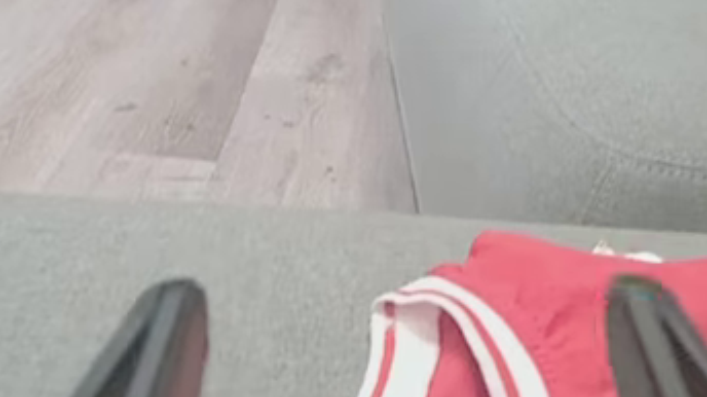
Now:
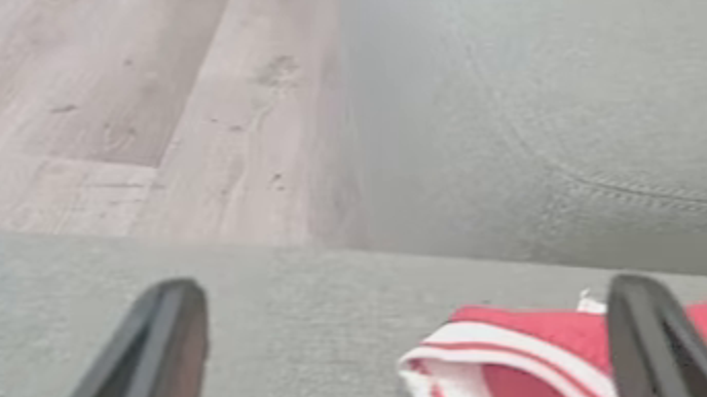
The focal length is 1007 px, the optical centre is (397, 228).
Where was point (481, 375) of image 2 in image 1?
moved
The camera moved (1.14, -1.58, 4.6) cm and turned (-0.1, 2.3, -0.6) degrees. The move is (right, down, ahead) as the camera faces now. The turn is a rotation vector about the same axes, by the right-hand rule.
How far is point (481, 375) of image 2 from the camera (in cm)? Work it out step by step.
Same point in image 1: it moved, so can't triangulate
Estimated depth: about 26.0 cm
